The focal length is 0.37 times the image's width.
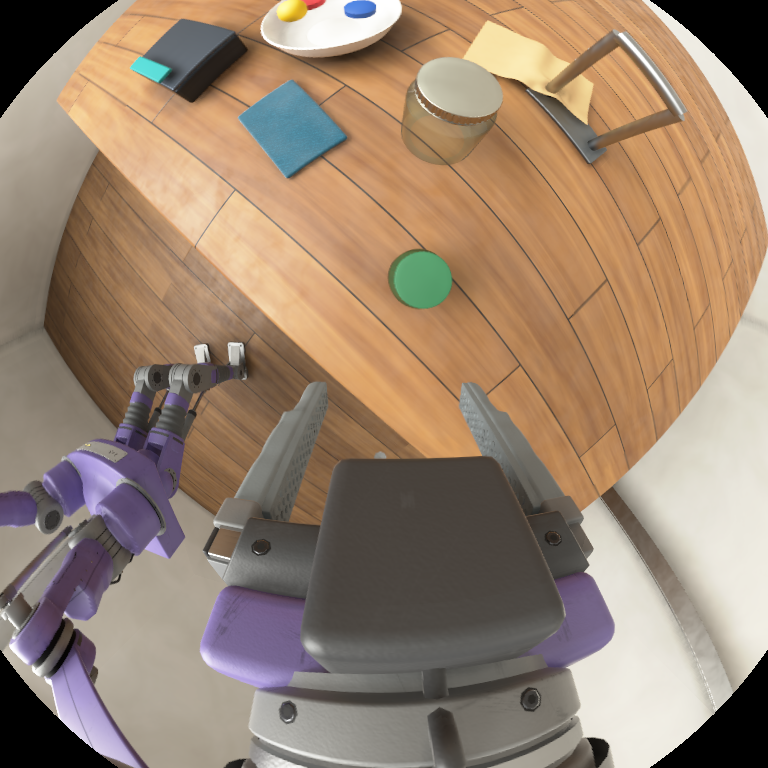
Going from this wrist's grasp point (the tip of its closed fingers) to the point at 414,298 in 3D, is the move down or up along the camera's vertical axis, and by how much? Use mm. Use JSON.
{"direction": "up", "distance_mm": 86}

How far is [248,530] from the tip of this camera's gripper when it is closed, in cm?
12.3

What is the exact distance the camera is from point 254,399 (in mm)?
1254

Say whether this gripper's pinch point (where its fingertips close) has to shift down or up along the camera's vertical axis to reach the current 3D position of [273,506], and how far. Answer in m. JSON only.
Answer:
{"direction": "down", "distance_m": 0.031}

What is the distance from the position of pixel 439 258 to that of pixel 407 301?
5.1 centimetres

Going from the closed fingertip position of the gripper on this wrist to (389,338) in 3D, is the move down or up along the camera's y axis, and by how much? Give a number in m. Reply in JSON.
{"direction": "up", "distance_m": 0.063}

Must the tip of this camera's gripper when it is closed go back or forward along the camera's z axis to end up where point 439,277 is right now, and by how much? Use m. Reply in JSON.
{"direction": "forward", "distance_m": 0.075}

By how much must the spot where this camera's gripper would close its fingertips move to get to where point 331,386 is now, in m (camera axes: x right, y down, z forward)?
(-0.238, 0.005, 1.060)

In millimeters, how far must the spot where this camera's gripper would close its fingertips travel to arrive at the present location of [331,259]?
220

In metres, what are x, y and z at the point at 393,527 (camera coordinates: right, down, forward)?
(0.001, 0.020, 0.035)

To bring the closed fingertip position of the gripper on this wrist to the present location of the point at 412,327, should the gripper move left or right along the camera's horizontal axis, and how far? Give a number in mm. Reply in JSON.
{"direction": "right", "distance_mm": 29}

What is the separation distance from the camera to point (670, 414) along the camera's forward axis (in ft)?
1.33

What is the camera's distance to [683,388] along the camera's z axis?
381 mm

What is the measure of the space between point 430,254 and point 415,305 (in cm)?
5.0

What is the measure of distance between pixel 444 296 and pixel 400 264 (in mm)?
51

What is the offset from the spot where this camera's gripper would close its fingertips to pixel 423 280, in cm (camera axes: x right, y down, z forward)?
(3.0, -10.2, 7.7)

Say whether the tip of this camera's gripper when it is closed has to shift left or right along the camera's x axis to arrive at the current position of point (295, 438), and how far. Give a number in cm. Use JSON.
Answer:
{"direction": "left", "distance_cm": 4.3}

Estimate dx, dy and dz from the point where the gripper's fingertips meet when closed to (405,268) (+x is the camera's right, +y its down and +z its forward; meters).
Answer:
(0.013, -0.111, 0.072)

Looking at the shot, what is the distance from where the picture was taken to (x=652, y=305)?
0.32 m

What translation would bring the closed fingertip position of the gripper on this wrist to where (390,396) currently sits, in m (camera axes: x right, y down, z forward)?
(0.003, 0.010, 0.213)
